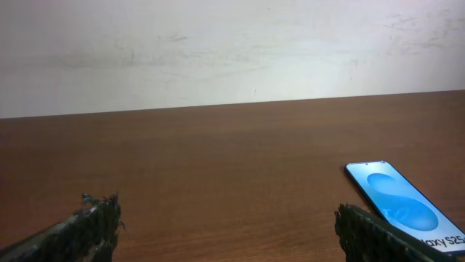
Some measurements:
Q1. The phone: how far in front of the fingers, along the direction the hand points? Use cm. Round it.
A1. 17 centimetres.

Q2. Looking at the gripper, is the phone off to its left or its right?
A2. Right.

